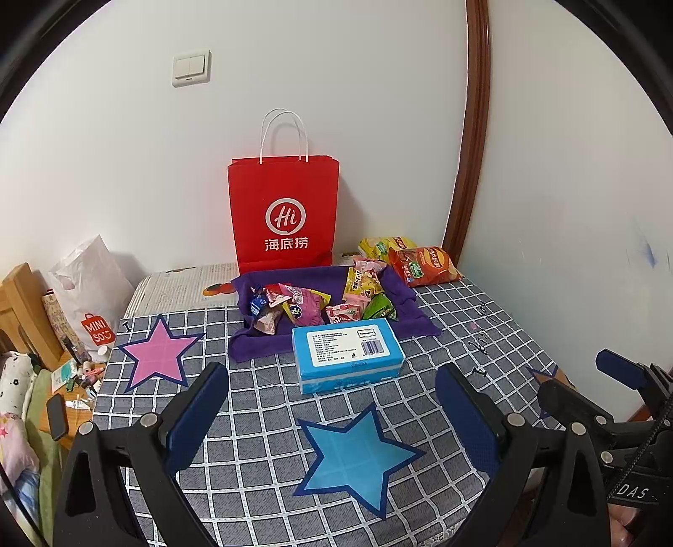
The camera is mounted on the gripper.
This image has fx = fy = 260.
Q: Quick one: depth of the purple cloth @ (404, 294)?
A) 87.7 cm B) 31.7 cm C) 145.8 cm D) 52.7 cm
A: D) 52.7 cm
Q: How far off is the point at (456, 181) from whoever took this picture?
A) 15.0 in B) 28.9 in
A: B) 28.9 in
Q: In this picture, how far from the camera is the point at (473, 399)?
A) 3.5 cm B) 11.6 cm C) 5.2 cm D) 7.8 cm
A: D) 7.8 cm
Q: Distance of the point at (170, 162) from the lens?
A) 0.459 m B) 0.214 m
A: A) 0.459 m
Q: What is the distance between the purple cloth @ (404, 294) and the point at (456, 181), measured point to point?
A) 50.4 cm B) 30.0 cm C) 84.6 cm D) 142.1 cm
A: A) 50.4 cm
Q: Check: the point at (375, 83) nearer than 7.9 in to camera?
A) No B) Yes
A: A) No
